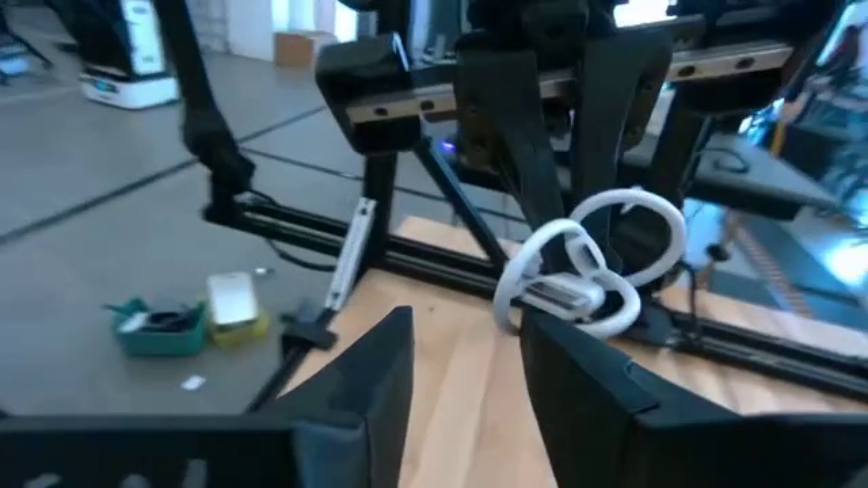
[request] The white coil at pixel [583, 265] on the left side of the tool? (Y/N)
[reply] N
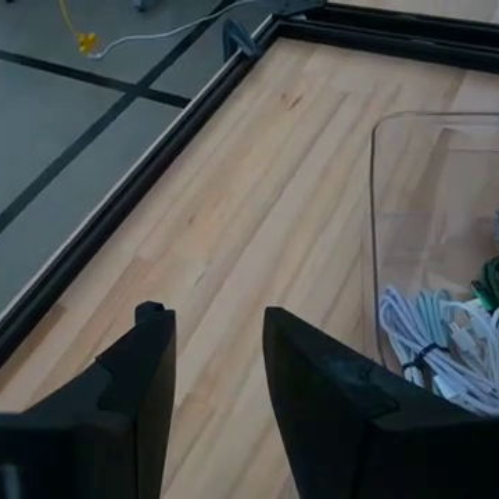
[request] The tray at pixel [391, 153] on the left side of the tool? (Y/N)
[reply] N
